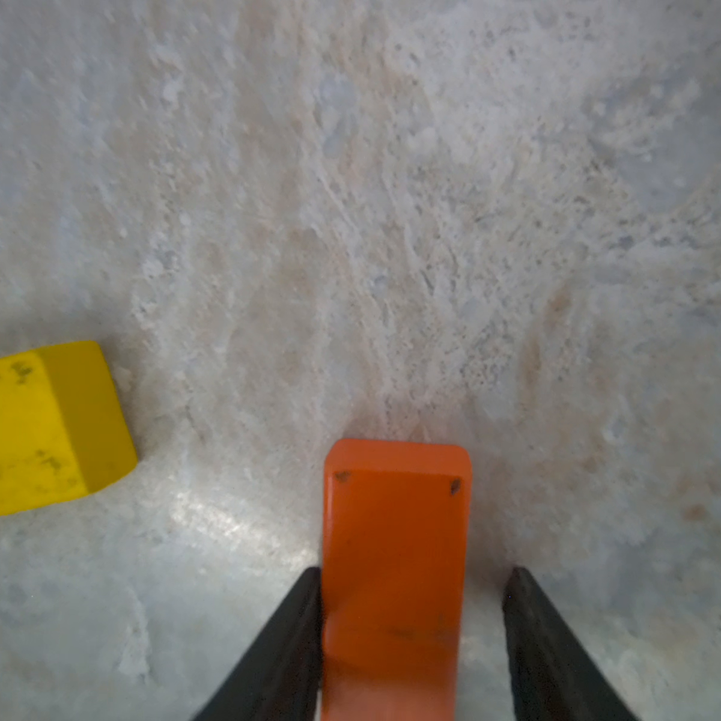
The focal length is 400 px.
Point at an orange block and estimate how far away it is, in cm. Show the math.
Location: (398, 489)
Opposite edges: (322, 579), (463, 583)
Apparent size = sqrt((463 - 322)^2 + (583 - 579)^2) = 141 px
Real size ≈ 2.8 cm
Distance from the camera = focal length * real size / apparent size = 400 * 2.8 / 141 = 7.9 cm
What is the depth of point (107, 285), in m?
0.091
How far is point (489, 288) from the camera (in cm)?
8.8
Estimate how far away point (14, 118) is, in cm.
8.7
